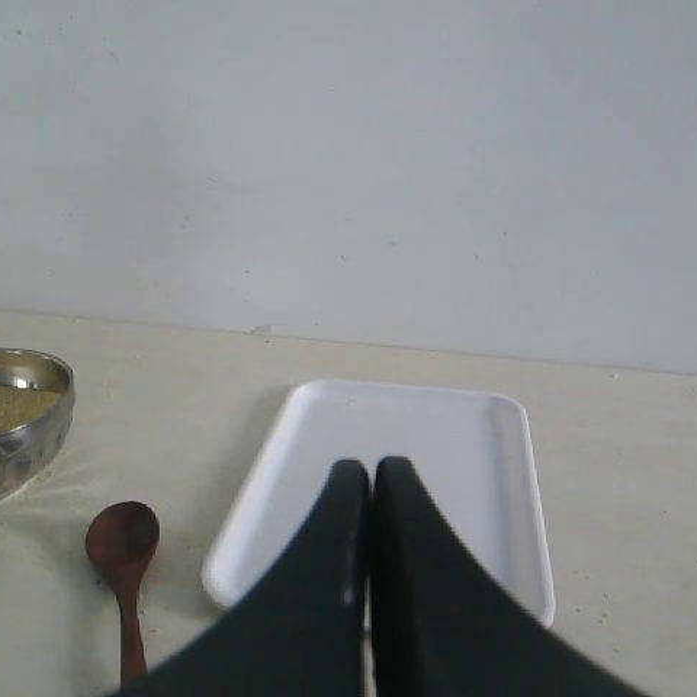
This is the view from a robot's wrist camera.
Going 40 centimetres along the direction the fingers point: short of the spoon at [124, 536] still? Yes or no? no
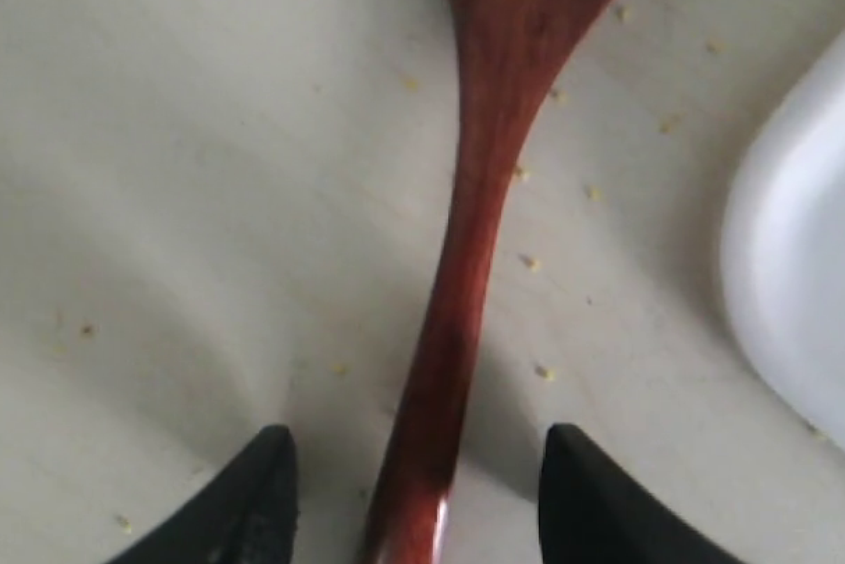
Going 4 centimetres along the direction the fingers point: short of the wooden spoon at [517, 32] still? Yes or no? no
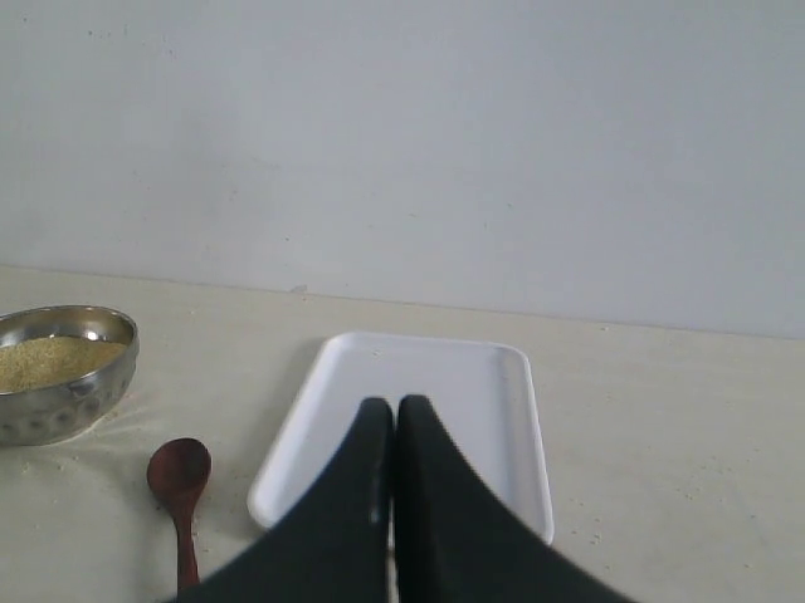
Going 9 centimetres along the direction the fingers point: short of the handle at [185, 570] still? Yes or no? yes
